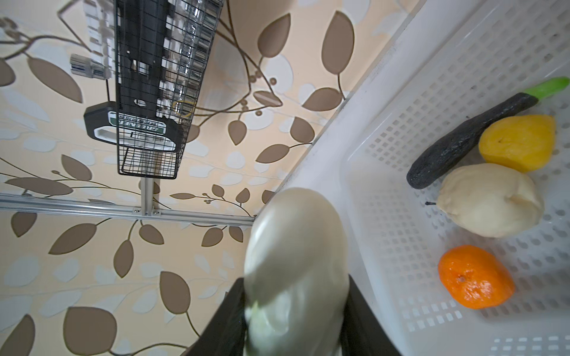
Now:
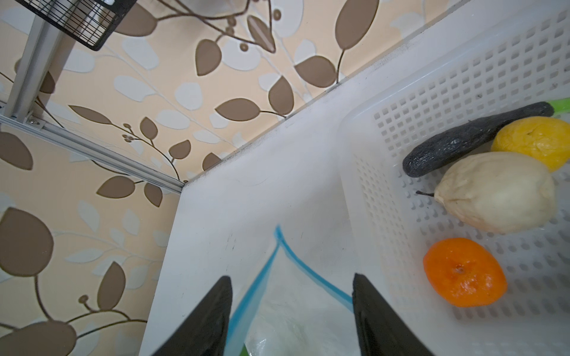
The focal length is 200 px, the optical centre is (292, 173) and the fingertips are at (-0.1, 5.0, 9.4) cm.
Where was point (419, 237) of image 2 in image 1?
[439, 244]
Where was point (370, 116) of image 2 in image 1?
[362, 153]
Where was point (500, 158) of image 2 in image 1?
[472, 175]
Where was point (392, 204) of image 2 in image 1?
[406, 219]
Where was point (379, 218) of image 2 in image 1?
[388, 241]
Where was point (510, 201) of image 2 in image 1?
[485, 217]
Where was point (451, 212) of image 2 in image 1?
[453, 221]
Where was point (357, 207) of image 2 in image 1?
[363, 241]
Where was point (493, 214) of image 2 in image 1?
[478, 228]
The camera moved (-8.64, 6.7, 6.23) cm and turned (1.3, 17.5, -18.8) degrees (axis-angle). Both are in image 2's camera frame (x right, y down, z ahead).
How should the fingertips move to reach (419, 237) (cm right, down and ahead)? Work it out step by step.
Same point in image 1: (439, 244)
Lens distortion: small
Corrected for the turn = (439, 244) rotated by (-1.3, -17.5, 18.8) degrees = (336, 268)
Shift in x = 336 - 419 = -83 px
Pixels from centre = 336 - 292 = 44 px
Depth = (focal length * move right - pixels from centre * move ahead) / shift = (200 * (-8.64) - 44 * 6.23) / (-83) = (-1728 - 274.12) / (-83) = -2002.12 / (-83) = 24.1 cm
Right of the camera ~ 15.3 cm
Down from the camera ~ 7.3 cm
From the fingertips = (right, down, depth) - fingertips = (15.3, 7.3, 24.1) - (-0.1, 5.0, 9.4) = (15.4, 2.3, 14.7) cm
Between the fingers? no
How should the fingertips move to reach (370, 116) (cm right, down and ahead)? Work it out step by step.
Same point in image 1: (362, 153)
Lens distortion: small
Corrected for the turn = (362, 153) rotated by (-1.3, -17.5, 18.8) degrees = (301, 171)
Shift in x = 301 - 370 = -69 px
Pixels from centre = 301 - 292 = 9 px
Depth = (focal length * move right - pixels from centre * move ahead) / shift = (200 * (-8.64) - 9 * 6.23) / (-69) = (-1728 - 56.07) / (-69) = -1784.07 / (-69) = 25.9 cm
Right of the camera ~ 10.1 cm
Down from the camera ~ -6.9 cm
From the fingertips = (right, down, depth) - fingertips = (10.1, -6.9, 25.9) - (-0.1, 5.0, 9.4) = (10.2, -11.9, 16.5) cm
Between the fingers? no
